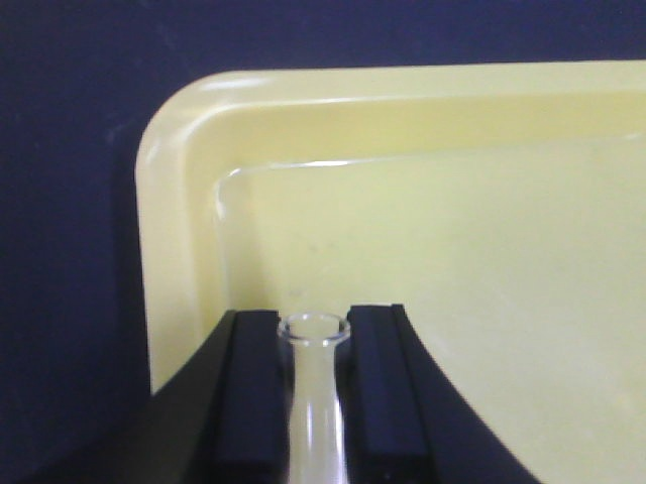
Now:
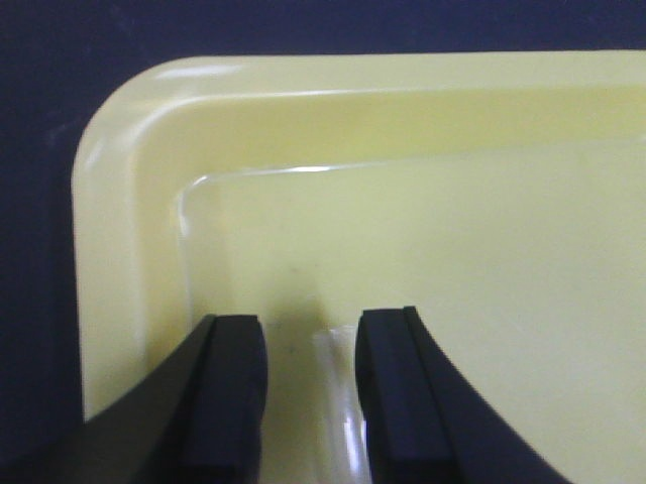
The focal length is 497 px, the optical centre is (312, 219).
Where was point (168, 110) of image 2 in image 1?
[210, 115]
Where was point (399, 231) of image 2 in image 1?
[403, 218]
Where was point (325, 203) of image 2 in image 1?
[339, 193]
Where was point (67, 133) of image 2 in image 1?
[123, 133]
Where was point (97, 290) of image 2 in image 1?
[157, 260]
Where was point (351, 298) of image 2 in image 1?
[362, 275]
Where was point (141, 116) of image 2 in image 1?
[189, 120]
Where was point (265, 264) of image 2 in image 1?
[288, 244]
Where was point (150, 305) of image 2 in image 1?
[198, 273]
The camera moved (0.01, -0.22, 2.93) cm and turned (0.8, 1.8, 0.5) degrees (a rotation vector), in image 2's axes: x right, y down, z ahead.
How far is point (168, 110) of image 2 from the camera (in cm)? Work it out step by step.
Match in image 1: (210, 115)
Lens distortion: small
Corrected for the turn = (210, 115) rotated by (-0.8, -1.8, -0.5) degrees = (193, 122)
Shift in x = 193 - 168 = 25 px
Pixels from centre = 193 - 312 = -119 px
Depth = (focal length * move right - pixels from centre * move ahead) / shift = (497 * 0.01 - (-119) * 2.93) / 25 = (4.97 - (-348.67)) / 25 = 353.64 / 25 = 14.1 cm
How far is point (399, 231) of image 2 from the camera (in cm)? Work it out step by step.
Match in image 1: (403, 218)
Lens distortion: small
Corrected for the turn = (403, 218) rotated by (-0.8, -1.8, -0.5) degrees = (387, 224)
Shift in x = 387 - 399 = -12 px
Pixels from centre = 387 - 312 = 75 px
Depth = (focal length * move right - pixels from centre * move ahead) / shift = (497 * 0.01 - 75 * 2.93) / (-12) = (4.97 - 219.75) / (-12) = -214.78 / (-12) = 17.9 cm
